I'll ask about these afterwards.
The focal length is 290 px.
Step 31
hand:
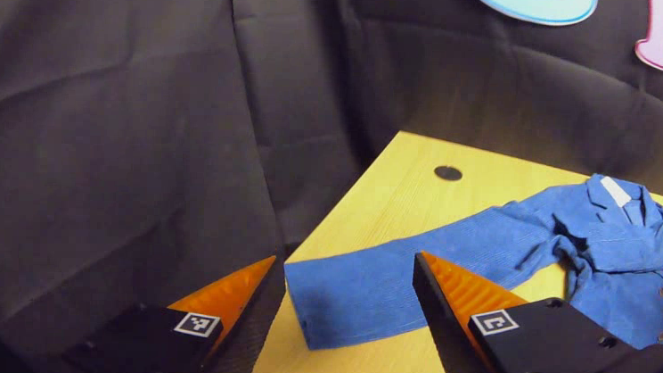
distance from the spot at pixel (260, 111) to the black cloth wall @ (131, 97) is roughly 33.0 cm
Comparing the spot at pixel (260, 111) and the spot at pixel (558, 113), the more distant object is the spot at pixel (260, 111).
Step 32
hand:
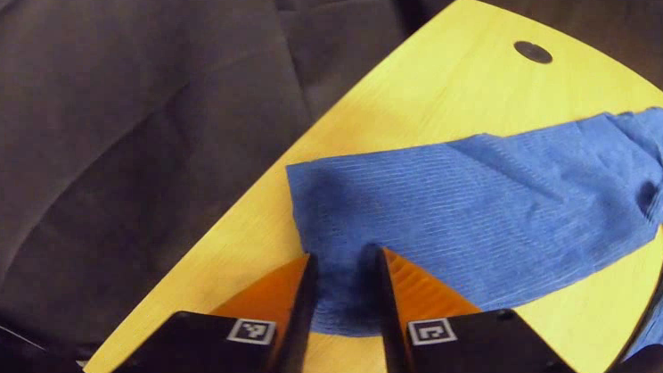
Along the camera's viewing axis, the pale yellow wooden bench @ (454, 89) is 22.4 cm out.
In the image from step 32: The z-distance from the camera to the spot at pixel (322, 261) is 15.3 cm.
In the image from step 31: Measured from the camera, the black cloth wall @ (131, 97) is 41.6 cm away.
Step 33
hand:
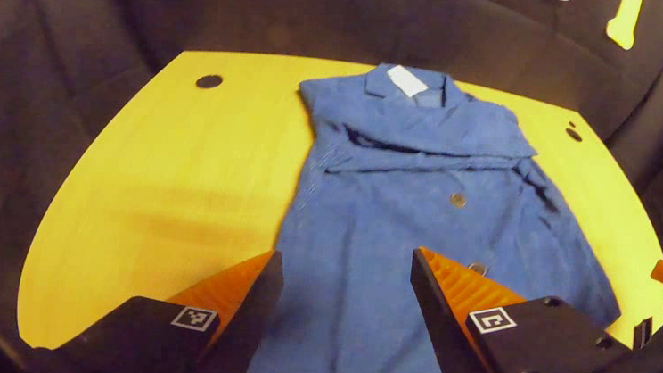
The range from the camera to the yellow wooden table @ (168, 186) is 34.0 cm.
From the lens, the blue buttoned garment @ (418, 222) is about 33.5 cm away.
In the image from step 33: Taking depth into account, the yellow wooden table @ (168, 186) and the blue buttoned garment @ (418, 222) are 32.7 cm apart.
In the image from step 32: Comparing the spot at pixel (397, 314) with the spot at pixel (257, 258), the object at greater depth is the spot at pixel (257, 258).
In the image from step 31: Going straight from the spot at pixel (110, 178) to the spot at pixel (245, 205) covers 36.2 cm.
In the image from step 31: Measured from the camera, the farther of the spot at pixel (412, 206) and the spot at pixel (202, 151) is the spot at pixel (202, 151).
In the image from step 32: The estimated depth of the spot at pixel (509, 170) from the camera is 17.4 cm.
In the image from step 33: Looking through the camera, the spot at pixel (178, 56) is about 55.3 cm away.
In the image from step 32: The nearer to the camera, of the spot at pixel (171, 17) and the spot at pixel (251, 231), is the spot at pixel (251, 231).
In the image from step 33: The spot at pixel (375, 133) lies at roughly 40.0 cm from the camera.
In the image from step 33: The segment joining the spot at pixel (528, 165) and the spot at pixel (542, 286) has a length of 22.8 cm.
